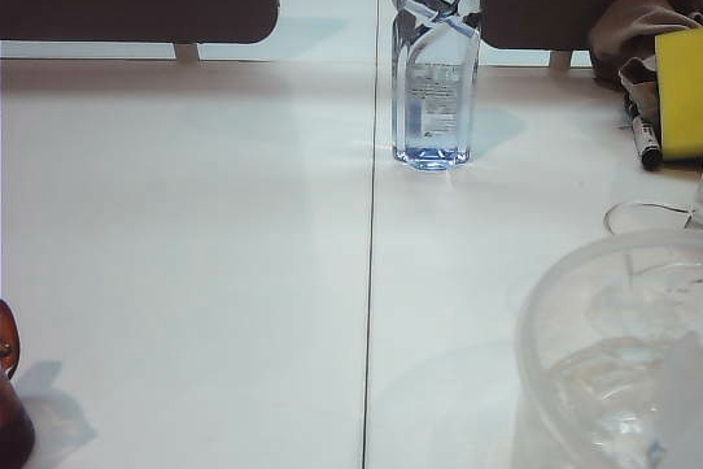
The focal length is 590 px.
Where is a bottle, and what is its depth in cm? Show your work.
Location: (436, 34)
Edge pixels: (393, 81), (475, 82)
Size in pixels = sqrt((475 - 393)^2 + (82 - 81)^2) = 82 px
Actual size: about 5.9 cm
Depth = focal length * actual size / size in pixels = 590 * 5.9 / 82 = 42.5 cm
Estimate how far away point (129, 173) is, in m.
0.428
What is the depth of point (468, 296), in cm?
32.9
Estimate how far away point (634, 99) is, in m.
0.512
